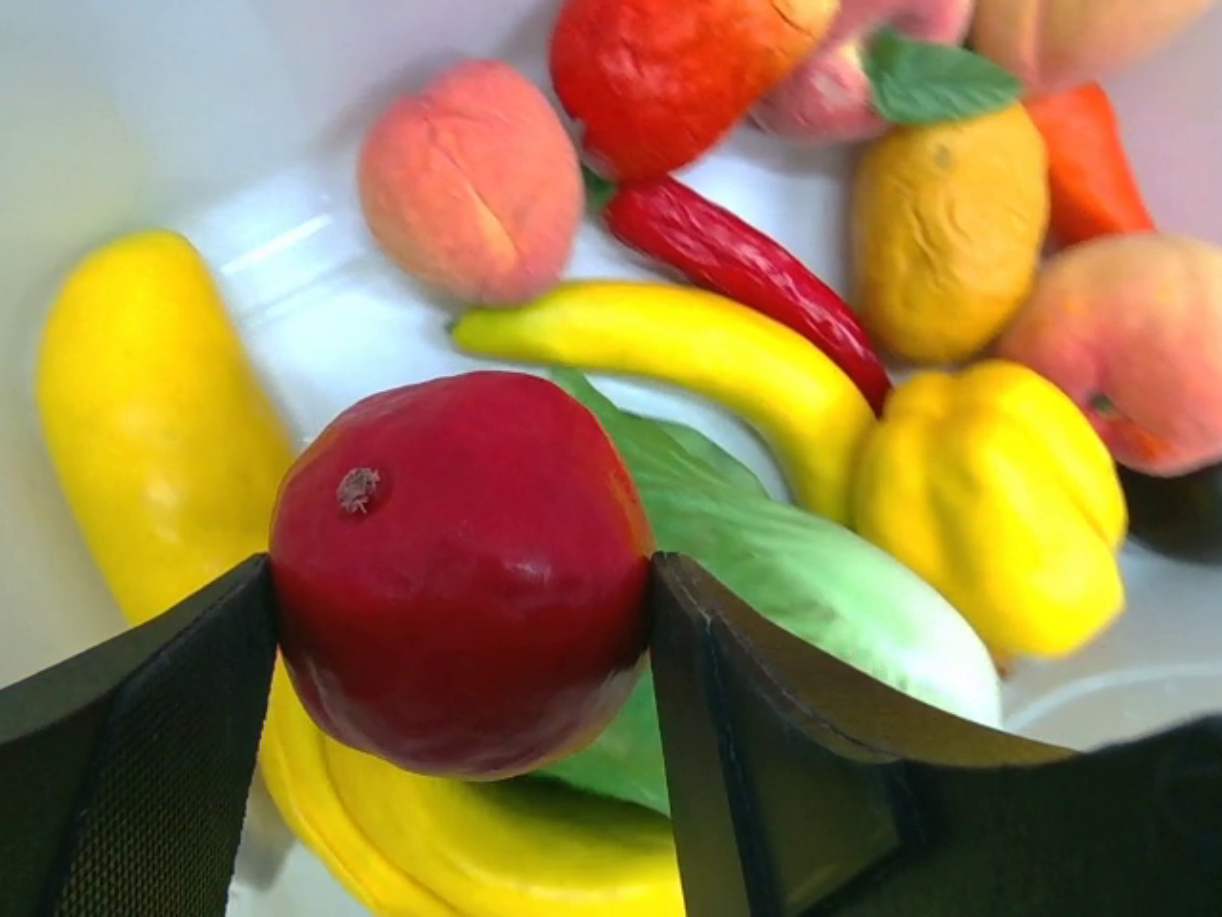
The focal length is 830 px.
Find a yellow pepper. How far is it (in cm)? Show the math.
Position in the image: (984, 478)
Opposite edges: (889, 399), (1122, 605)
Apparent size = √((1122 - 889)² + (605 - 399)²) = 311 px
True size ≈ 9.1 cm
Depth = focal length × true size / apparent size = 830 × 9.1 / 311 = 24.3 cm
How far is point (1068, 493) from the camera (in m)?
0.235
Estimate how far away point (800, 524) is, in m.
0.230
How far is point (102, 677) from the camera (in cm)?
8.8
